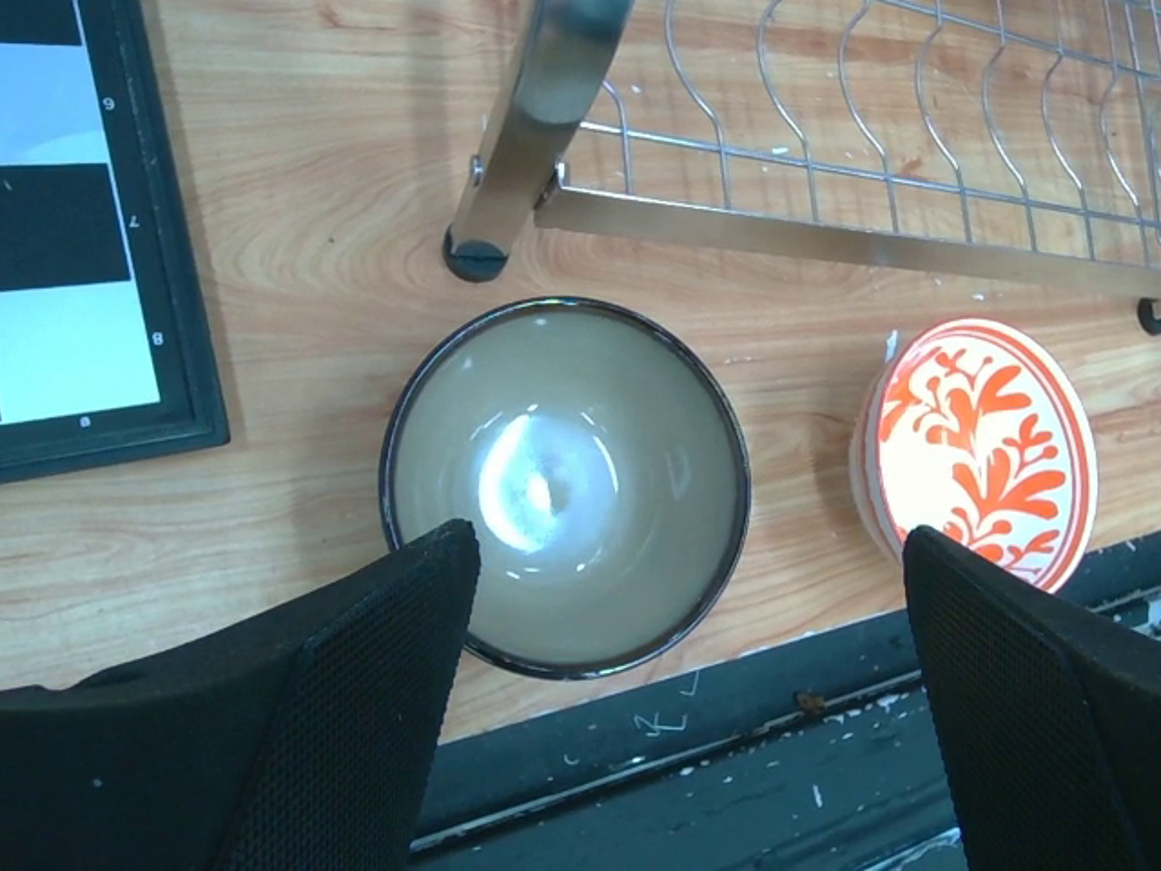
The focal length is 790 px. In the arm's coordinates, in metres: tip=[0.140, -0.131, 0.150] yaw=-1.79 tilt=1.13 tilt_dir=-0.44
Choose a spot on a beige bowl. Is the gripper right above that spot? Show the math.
Beige bowl: pixel (566, 443)
Where the gripper would land: (525, 566)
Error right in the picture ~ 0.012 m
Error up in the picture ~ 0.044 m
Picture right, in the arm's axes = (cos(yaw), sin(yaw)) = (cos(-1.79), sin(-1.79)) = (-0.217, -0.976)
Picture up, in the arm's axes = (-sin(yaw), cos(yaw)) = (0.976, -0.217)
Move = error right * picture right + error up * picture up = 0.012 * (-0.217, -0.976) + 0.044 * (0.976, -0.217) = (0.040, -0.021) m
Target = tip + move = (0.140, -0.131) + (0.040, -0.021) = (0.180, -0.152) m
Length of the move = sqrt(0.040**2 + (-0.021)**2) = 0.045 m
Lined up (within 0.02 m)? 0.045 >= 0.02, so no
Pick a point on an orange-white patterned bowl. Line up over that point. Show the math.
Orange-white patterned bowl: pixel (973, 436)
Where the gripper would land: (525, 566)
Error right in the picture ~ 0.195 m
Error up in the picture ~ 0.064 m
Picture right, in the arm's axes = (cos(yaw), sin(yaw)) = (cos(-1.79), sin(-1.79)) = (-0.217, -0.976)
Picture up, in the arm's axes = (-sin(yaw), cos(yaw)) = (0.976, -0.217)
Move = error right * picture right + error up * picture up = 0.195 * (-0.217, -0.976) + 0.064 * (0.976, -0.217) = (0.020, -0.204) m
Target = tip + move = (0.140, -0.131) + (0.020, -0.204) = (0.160, -0.335) m
Length of the move = sqrt(0.020**2 + (-0.204)**2) = 0.205 m
Lined up before moving (within 0.02 m)? 0.205 >= 0.02, so no
